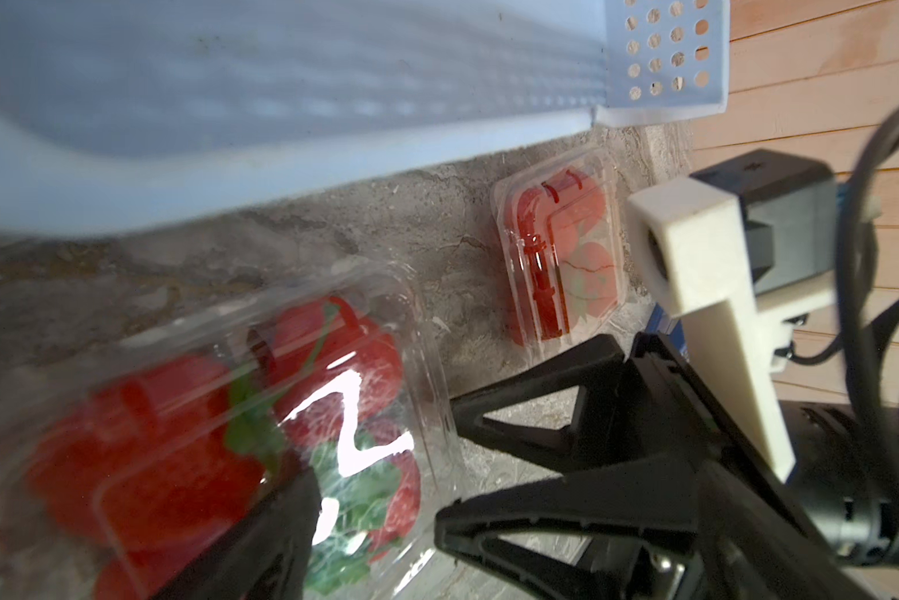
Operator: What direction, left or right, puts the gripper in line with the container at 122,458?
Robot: left
